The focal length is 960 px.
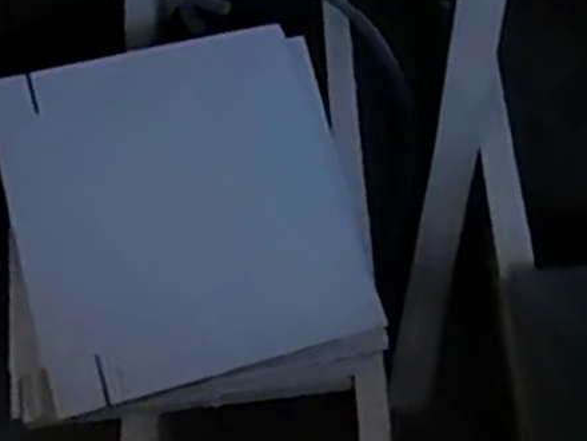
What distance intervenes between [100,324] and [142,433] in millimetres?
129

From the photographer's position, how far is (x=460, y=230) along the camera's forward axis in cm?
121.9

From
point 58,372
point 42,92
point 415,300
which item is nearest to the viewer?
point 58,372

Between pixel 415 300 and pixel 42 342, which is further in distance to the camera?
pixel 415 300

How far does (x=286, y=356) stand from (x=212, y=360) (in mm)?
80

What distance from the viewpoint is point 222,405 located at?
3.566 ft

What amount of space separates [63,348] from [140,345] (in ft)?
0.267

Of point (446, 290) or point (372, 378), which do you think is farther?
point (446, 290)

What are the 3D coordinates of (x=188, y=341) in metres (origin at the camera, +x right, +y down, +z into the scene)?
(-0.115, 0.134, 1.065)

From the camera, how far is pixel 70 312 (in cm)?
107.2

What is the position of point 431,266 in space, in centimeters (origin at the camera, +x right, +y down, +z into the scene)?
(18.0, 6.0, 124.6)

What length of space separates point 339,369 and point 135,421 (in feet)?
0.753

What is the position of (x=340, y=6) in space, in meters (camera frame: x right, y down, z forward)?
(0.063, -0.280, 1.274)

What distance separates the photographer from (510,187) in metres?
1.141

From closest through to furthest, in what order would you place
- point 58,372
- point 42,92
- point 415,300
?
1. point 58,372
2. point 42,92
3. point 415,300

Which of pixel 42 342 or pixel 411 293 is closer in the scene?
pixel 42 342

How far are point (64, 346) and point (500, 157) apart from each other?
1.809 feet

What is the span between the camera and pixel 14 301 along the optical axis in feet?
3.540

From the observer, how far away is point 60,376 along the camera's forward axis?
1016mm

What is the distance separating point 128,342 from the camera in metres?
1.057

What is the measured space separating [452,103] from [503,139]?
0.075 metres

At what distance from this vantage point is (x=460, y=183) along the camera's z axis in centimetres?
120.3

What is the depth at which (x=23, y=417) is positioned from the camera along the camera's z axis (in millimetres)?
1061
